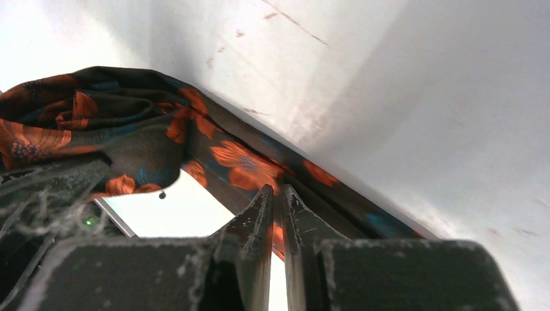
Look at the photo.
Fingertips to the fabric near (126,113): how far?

That's about 8.9 cm.

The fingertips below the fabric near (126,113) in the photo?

Yes.

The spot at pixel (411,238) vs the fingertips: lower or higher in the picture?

In the picture, the spot at pixel (411,238) appears lower than the fingertips.

